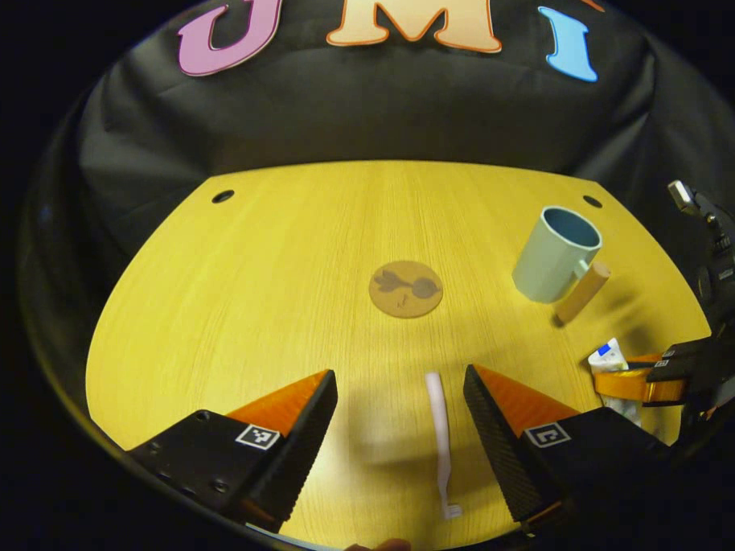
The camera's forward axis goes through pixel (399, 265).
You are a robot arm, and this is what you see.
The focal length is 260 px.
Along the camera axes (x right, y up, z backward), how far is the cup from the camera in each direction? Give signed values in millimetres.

(145, 20, -196)

